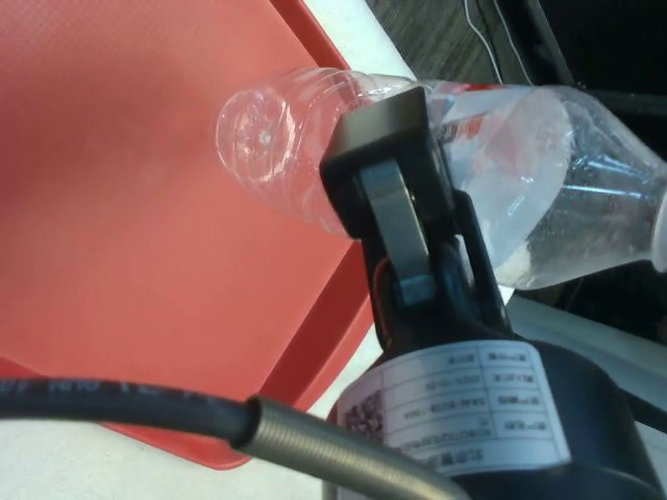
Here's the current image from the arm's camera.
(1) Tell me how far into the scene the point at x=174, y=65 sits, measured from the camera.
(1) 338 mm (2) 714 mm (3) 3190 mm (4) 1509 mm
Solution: 1
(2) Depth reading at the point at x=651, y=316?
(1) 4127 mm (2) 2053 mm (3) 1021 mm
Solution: 2
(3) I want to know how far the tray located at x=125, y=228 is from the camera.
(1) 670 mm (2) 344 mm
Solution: 2
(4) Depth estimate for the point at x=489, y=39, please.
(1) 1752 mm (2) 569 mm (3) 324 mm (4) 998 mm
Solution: 1
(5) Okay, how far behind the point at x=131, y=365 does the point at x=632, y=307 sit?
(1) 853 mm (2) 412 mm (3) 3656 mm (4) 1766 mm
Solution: 4
